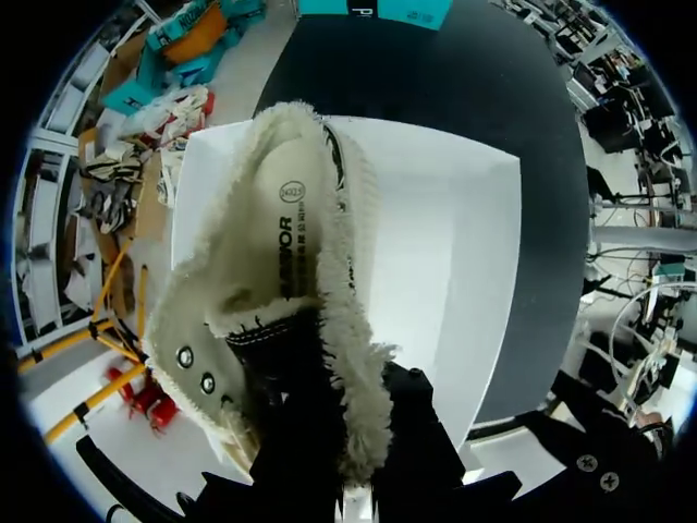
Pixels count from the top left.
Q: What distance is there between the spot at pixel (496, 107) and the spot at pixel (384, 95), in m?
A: Around 0.205 metres.
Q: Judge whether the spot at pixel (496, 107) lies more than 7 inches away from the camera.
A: Yes.
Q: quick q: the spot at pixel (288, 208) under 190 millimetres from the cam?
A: Yes.
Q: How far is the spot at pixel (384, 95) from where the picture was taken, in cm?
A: Around 27.0 centimetres.
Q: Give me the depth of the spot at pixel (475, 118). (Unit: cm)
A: Around 27.6 centimetres.
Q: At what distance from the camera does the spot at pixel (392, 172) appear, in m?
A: Around 0.155 metres.
